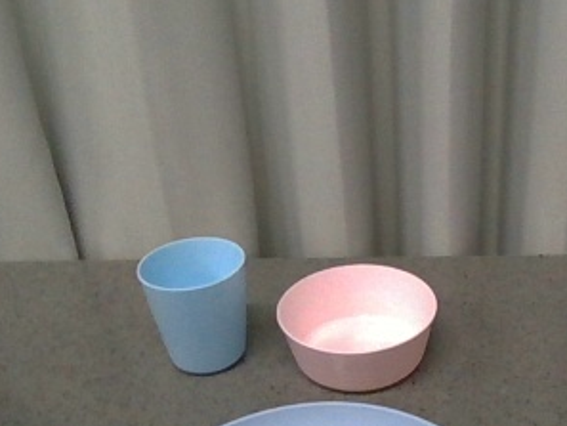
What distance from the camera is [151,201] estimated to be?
73.0 centimetres

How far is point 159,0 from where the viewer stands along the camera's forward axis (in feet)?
2.11

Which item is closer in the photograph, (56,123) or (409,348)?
(409,348)

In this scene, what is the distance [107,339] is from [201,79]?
23.0 centimetres

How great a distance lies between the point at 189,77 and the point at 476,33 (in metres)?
0.24

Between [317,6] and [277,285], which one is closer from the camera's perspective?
[317,6]

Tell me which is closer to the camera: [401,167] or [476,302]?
[476,302]

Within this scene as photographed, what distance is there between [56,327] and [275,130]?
25.4 cm

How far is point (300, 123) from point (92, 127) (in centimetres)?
18.3

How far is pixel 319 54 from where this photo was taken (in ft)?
2.15

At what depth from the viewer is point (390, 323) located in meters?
0.60

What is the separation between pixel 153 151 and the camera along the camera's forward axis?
70.0cm

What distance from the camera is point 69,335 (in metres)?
0.65

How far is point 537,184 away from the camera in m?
0.68

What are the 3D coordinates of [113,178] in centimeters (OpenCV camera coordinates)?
(-15.1, -3.0, 73.3)

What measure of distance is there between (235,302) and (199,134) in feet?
0.63

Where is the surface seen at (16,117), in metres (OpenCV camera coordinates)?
(-0.228, -0.081, 0.717)

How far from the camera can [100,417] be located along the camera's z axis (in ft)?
1.81

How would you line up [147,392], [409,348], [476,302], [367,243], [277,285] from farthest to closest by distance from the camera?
[367,243] → [277,285] → [476,302] → [147,392] → [409,348]

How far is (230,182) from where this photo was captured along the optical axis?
0.72m

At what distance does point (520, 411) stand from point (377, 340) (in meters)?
0.13

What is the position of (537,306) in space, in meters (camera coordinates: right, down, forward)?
(0.214, 0.079, 0.617)

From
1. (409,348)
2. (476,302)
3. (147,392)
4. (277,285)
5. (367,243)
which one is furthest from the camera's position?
(367,243)
